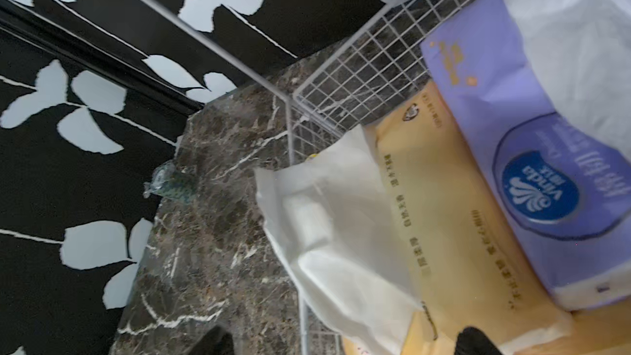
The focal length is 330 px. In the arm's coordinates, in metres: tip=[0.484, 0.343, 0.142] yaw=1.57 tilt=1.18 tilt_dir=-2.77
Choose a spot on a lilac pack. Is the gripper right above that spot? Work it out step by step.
Lilac pack: at (590, 220)
Where the gripper would land: (440, 352)
Offset right in the image ≈ 0.065 m
Offset up in the image ≈ 0.032 m
Image right, in the arm's axes = (cos(yaw), sin(yaw)) = (cos(1.57), sin(1.57)) = (0.001, 1.000)
Image up, in the arm's axes = (-sin(yaw), cos(yaw)) = (-1.000, 0.001)
Move = offset right × image right + offset up × image up = 0.065 × (0.001, 1.000) + 0.032 × (-1.000, 0.001) = (-0.032, 0.065) m
New position = tip + move = (0.484, 0.343) + (-0.032, 0.065) = (0.452, 0.408) m
Distance to move = √((-0.032)² + 0.065²) = 0.072 m
Lined up (within 0.02 m)? 0.072 ≥ 0.02, so no
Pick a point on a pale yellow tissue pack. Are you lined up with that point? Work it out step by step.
Pale yellow tissue pack: at (479, 287)
Where the gripper would land: (440, 352)
Offset right in the image ≈ 0.022 m
Offset up in the image ≈ 0.020 m
Image right, in the arm's axes = (cos(yaw), sin(yaw)) = (cos(1.57), sin(1.57)) = (0.001, 1.000)
Image up, in the arm's axes = (-sin(yaw), cos(yaw)) = (-1.000, 0.001)
Move = offset right × image right + offset up × image up = 0.022 × (0.001, 1.000) + 0.020 × (-1.000, 0.001) = (-0.020, 0.022) m
New position = tip + move = (0.484, 0.343) + (-0.020, 0.022) = (0.464, 0.365) m
Distance to move = √((-0.020)² + 0.022²) = 0.030 m
Lined up (within 0.02 m)? 0.030 ≥ 0.02, so no
